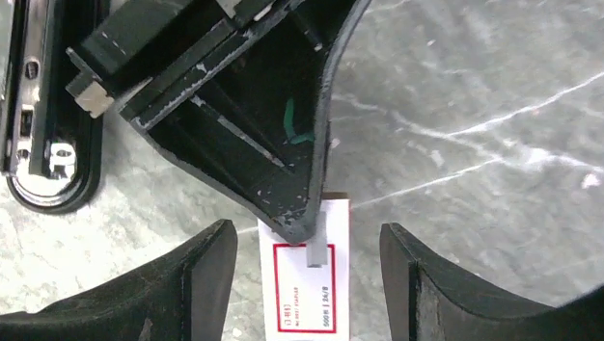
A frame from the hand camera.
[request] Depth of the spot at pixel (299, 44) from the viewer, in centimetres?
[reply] 13.1 cm
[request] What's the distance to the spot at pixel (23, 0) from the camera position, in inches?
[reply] 7.6 in
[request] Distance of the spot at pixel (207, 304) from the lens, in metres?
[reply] 0.115 m
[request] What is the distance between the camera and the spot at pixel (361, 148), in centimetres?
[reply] 21.8 cm
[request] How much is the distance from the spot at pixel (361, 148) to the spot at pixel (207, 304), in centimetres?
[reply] 12.7 cm
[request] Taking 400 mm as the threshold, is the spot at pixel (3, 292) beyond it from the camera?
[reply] nope
